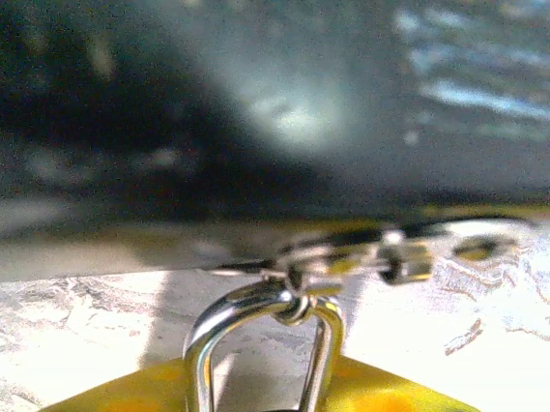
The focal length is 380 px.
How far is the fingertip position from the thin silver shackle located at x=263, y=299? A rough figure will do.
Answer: It's 4 cm.
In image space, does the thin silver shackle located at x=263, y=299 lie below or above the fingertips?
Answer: In the photo, the thin silver shackle located at x=263, y=299 is above the fingertips.
